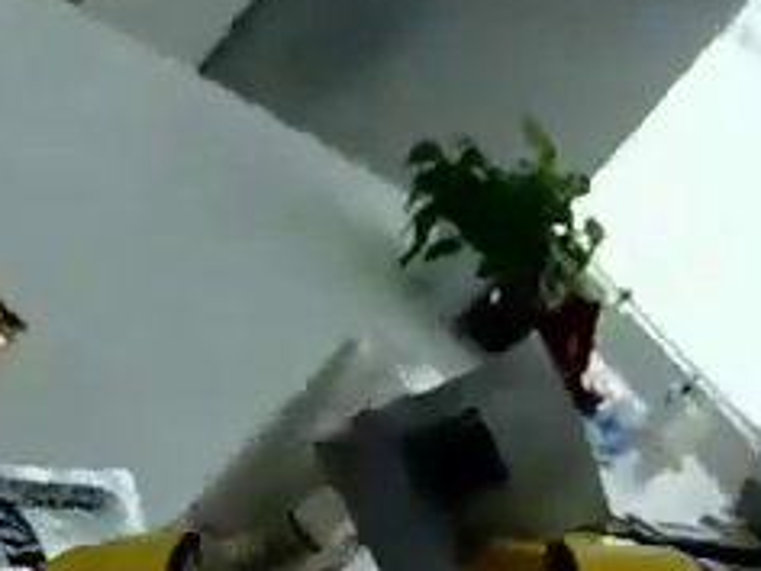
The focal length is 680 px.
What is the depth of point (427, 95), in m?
3.138
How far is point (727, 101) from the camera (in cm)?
240.7
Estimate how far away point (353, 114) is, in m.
3.340
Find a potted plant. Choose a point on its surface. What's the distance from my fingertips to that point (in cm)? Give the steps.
Where the fingertips would meet: at (358, 497), depth ≈ 12.4 cm
Potted plant: at (511, 217), depth ≈ 108.8 cm
Forward = object depth - fingertip depth = 108.8 - 12.4 = 96.4 cm
Right of the fingertips ≈ 22.8 cm
Down from the fingertips ≈ -7.7 cm
Total distance = sqrt(forward^2 + right^2 + down^2) = sqrt(96.4^2 + 22.8^2 + (-7.7)^2) = 99.4 cm
